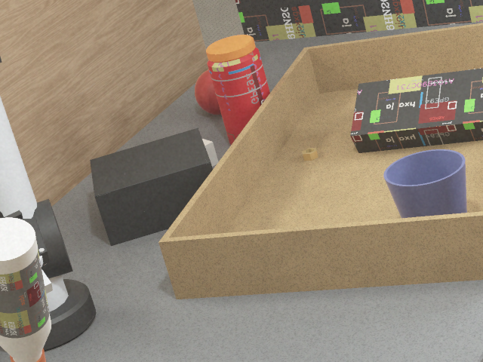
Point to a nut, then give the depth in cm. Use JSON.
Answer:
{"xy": [309, 154], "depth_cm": 182.4}

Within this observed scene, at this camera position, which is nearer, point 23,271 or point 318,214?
point 23,271

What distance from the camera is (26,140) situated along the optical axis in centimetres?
200.9

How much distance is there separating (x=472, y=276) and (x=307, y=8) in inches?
39.68

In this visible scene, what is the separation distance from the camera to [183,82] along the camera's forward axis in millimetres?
2385

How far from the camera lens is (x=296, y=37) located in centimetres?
238.4

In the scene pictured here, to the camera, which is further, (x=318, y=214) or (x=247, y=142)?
(x=247, y=142)

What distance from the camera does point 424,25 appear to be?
7.424ft

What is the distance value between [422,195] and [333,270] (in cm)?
12.5

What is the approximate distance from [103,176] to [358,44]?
45.9 cm

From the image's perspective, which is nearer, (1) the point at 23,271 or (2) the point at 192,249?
(1) the point at 23,271

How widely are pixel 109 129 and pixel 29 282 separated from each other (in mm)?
1088

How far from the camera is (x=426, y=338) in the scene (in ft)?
4.43

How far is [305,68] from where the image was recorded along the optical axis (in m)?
2.01

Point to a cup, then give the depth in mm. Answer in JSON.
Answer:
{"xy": [429, 194], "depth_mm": 1468}

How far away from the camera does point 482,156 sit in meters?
1.70

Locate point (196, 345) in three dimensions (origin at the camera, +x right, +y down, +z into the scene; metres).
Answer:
(-0.048, 0.175, 1.457)

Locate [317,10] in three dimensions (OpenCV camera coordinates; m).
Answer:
(0.130, -0.292, 2.340)

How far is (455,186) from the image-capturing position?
58.09 inches
